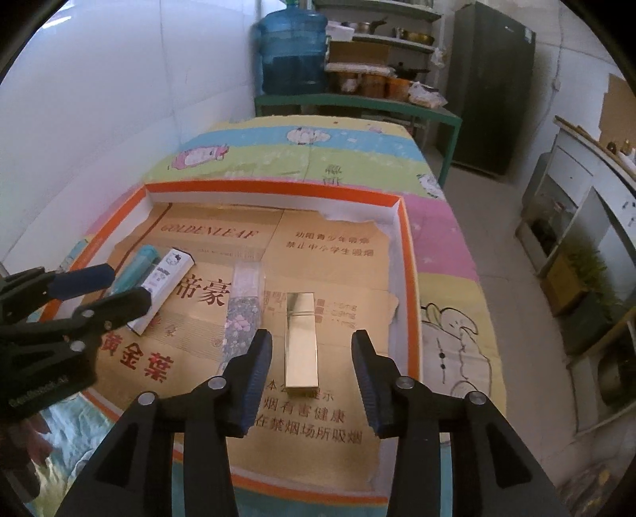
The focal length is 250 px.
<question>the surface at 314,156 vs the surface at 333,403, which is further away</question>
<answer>surface at 314,156</answer>
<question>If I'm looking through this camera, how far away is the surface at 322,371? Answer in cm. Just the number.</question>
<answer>13.8</answer>
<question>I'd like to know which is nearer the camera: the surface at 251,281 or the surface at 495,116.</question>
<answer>surface at 251,281</answer>
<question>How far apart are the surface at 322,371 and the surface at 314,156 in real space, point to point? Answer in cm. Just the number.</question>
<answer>31.1</answer>
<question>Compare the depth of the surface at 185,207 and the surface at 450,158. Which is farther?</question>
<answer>surface at 450,158</answer>
